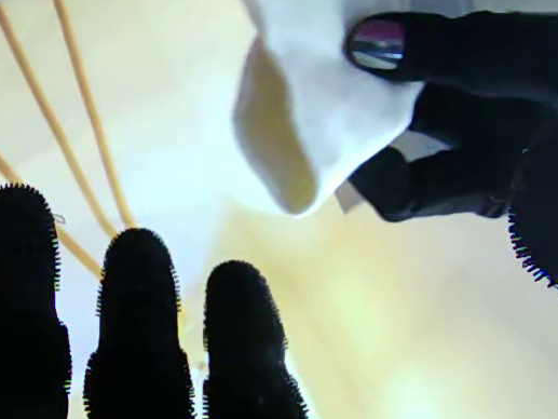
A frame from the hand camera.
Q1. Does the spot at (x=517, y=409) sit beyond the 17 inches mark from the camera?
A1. yes

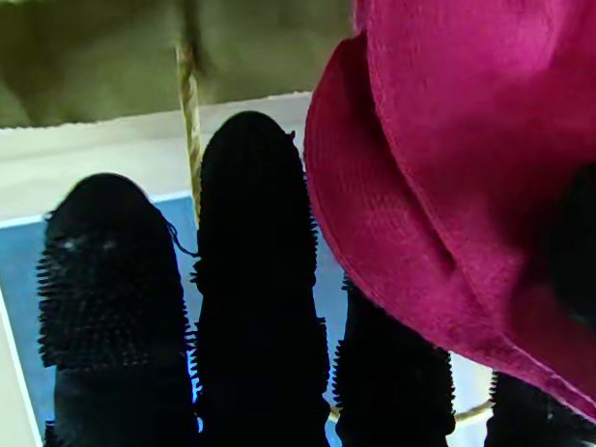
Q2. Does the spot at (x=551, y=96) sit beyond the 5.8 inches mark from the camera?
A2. no

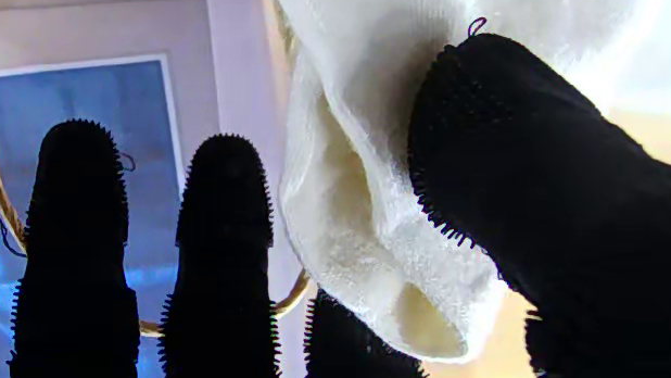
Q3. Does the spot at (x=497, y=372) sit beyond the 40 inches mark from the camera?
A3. no

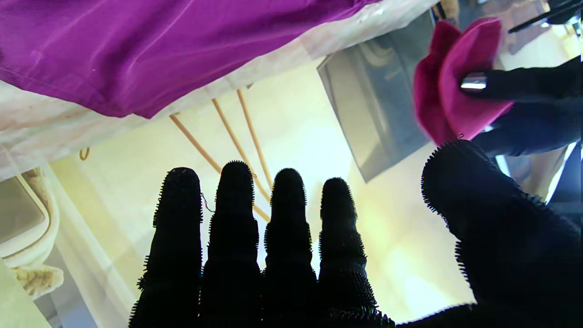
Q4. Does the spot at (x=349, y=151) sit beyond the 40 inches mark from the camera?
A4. no

